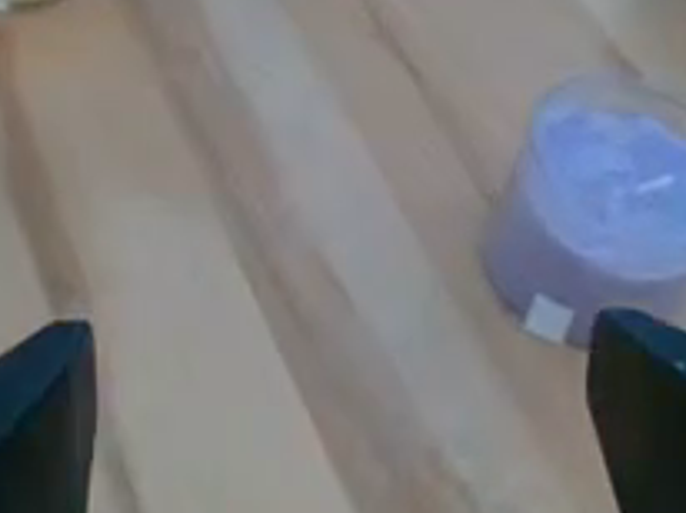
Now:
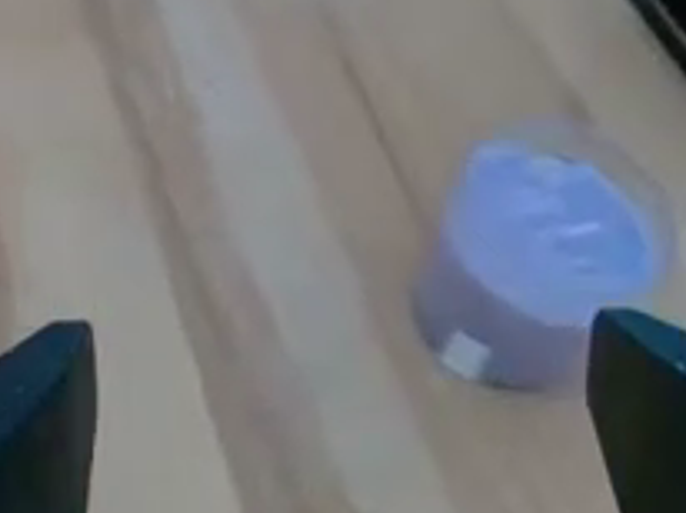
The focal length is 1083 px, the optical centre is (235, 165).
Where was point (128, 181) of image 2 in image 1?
[189, 175]
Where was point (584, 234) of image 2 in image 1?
[658, 187]
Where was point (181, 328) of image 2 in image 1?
[262, 317]
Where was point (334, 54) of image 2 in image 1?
[375, 28]
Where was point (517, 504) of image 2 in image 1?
hidden
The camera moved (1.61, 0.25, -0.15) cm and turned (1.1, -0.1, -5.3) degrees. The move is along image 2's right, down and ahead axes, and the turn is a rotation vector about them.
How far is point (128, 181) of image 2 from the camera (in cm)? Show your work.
Same point in image 1: (189, 175)
Lens distortion: small
With the camera's turn undone = (189, 175) rotated by (-1.1, 0.1, 5.3) degrees = (189, 192)
Parallax in x = 189 - 128 = 61 px
Pixels from centre = 189 - 235 = -46 px
Depth = (focal length · move right - pixels from centre · move ahead) / parallax = (1083 · 1.61 - (-46) · (-0.15)) / 61 = (1743.63 - 6.9) / 61 = 1736.73 / 61 = 28.5 cm
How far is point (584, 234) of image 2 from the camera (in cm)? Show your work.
Same point in image 1: (658, 187)
Lens distortion: small
With the camera's turn undone = (658, 187) rotated by (-1.1, 0.1, 5.3) degrees = (656, 247)
Parallax in x = 656 - 584 = 72 px
Pixels from centre = 656 - 235 = 421 px
Depth = (focal length · move right - pixels from centre · move ahead) / parallax = (1083 · 1.61 - 421 · (-0.15)) / 72 = (1743.63 - (-63.15)) / 72 = 1806.78 / 72 = 25.1 cm
